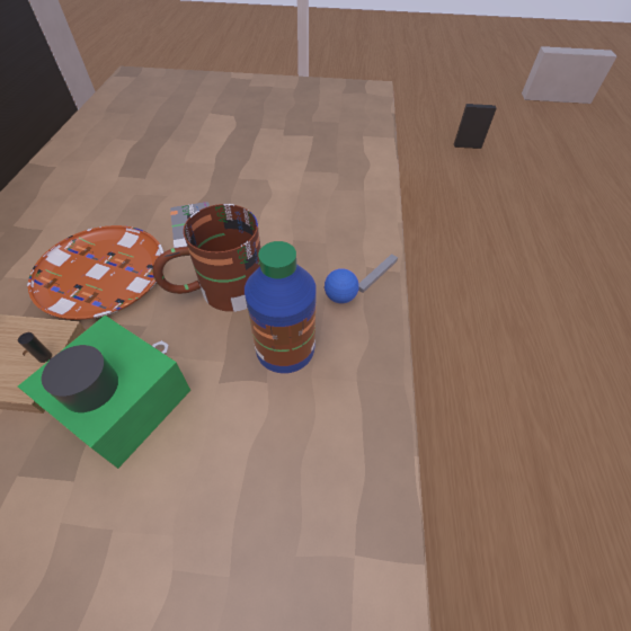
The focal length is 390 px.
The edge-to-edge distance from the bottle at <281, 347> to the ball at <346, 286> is 4.3 centimetres.
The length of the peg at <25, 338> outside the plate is 3.4 centimetres.
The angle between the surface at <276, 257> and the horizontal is 0 deg.
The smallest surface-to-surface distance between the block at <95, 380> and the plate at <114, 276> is 4.3 centimetres.
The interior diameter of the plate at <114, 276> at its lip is 14.8 centimetres.
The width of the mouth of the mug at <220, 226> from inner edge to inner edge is 7.2 centimetres.
